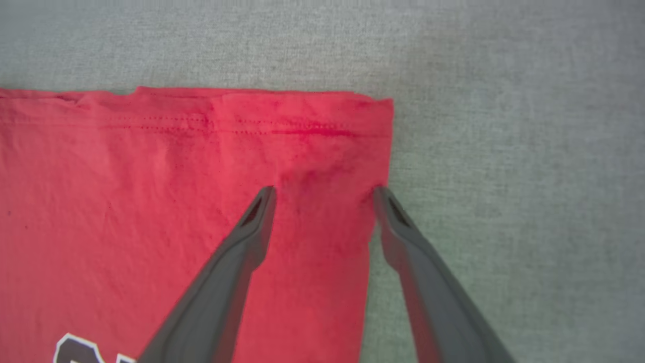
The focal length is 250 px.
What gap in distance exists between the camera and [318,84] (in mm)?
136

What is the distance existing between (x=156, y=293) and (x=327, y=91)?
14.9 cm

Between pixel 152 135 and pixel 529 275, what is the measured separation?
0.712 ft

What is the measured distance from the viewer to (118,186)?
147 millimetres

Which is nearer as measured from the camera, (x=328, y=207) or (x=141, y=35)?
(x=328, y=207)

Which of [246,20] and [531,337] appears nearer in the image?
[531,337]

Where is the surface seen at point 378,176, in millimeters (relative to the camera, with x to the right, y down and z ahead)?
(29, -1, 127)

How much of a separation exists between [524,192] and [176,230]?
0.606 ft

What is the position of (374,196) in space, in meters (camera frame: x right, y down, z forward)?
(0.025, 0.009, 0.114)

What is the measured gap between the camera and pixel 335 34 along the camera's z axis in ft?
0.447

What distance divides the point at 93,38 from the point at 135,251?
15.4cm

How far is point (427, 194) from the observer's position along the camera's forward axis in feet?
0.412

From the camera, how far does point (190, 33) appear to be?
0.153 metres

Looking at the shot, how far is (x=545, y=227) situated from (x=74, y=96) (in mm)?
293

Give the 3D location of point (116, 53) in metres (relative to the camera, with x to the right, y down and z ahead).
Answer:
(-0.140, -0.085, 0.162)

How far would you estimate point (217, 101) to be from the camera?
0.461 ft

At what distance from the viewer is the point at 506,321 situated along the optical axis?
0.388ft

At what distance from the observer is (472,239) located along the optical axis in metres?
0.119

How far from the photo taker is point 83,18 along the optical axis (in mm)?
169

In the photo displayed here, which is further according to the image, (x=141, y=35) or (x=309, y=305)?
(x=141, y=35)

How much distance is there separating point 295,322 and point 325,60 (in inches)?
5.59
